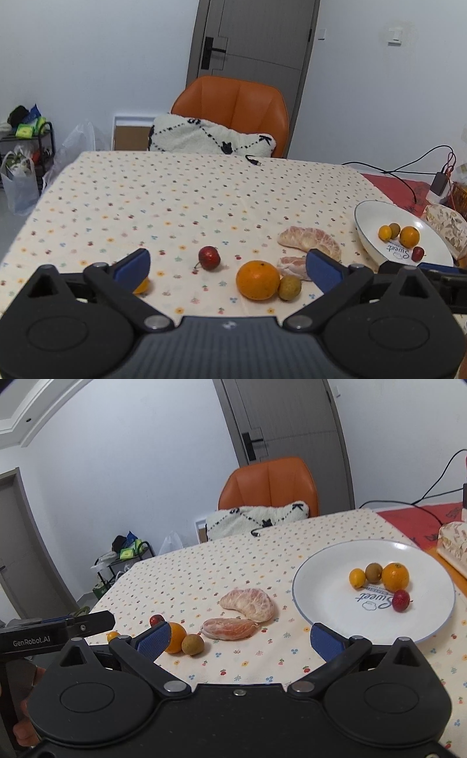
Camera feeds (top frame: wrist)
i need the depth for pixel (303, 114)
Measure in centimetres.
179.3 centimetres
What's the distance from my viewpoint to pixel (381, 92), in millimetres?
1026 millimetres
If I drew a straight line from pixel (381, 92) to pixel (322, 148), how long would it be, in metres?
0.607 metres
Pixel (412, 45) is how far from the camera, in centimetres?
76.7 centimetres
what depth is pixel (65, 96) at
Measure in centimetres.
135.5 centimetres
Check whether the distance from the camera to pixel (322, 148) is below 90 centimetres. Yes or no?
no
